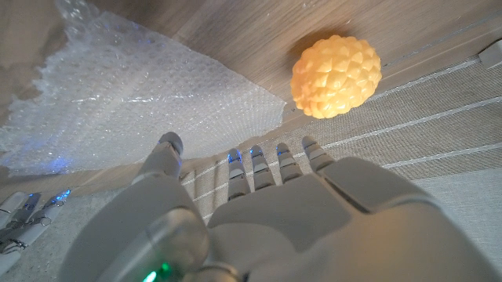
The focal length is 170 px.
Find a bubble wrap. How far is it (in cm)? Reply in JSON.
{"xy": [131, 88], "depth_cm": 19.2}
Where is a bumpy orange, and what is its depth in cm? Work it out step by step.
Location: (337, 74)
Edges: (317, 42), (351, 107)
Size in the image = sqrt((351 - 317)^2 + (107 - 42)^2) = 73 px
Actual size ≈ 7.8 cm
Depth = focal length * actual size / size in the image = 170 * 7.8 / 73 = 18.2 cm
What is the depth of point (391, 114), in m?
0.58
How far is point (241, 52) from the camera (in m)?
0.19
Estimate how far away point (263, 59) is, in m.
0.21
